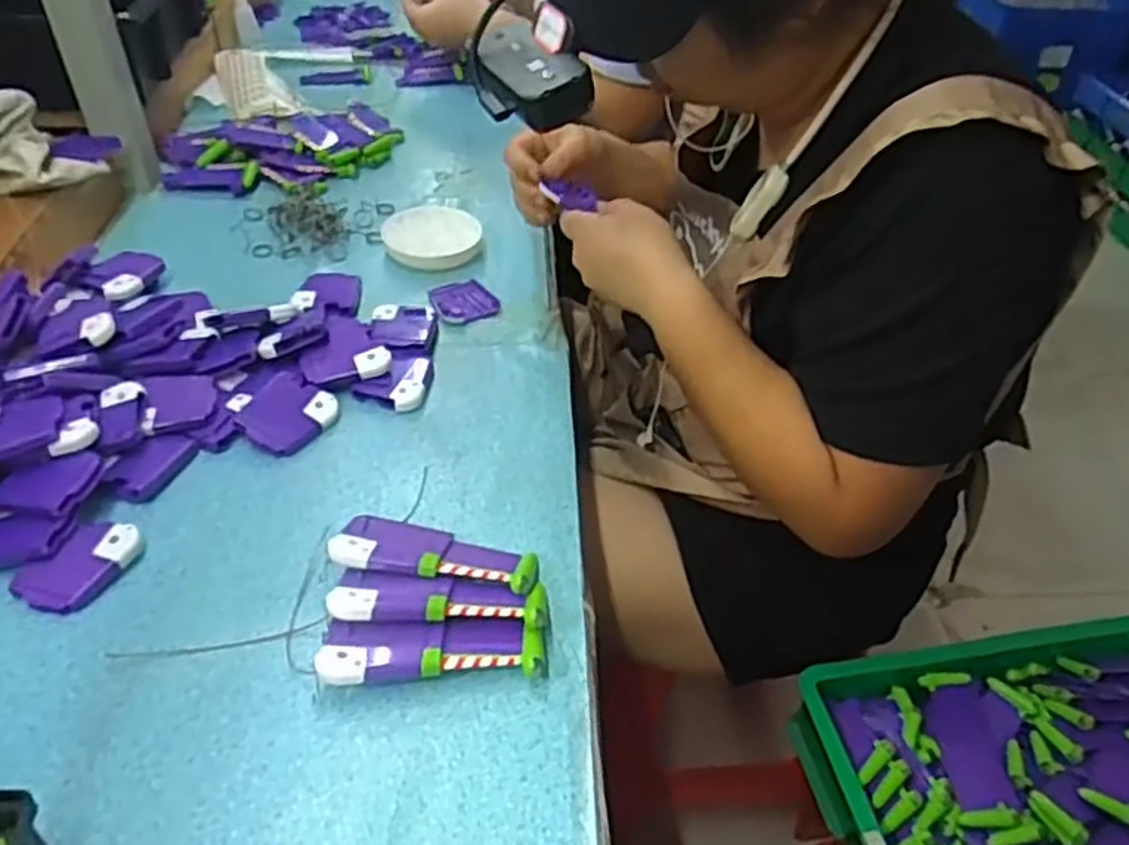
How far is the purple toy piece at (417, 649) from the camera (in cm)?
46.1
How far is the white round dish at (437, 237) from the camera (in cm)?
78.0
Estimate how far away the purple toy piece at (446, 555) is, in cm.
50.7
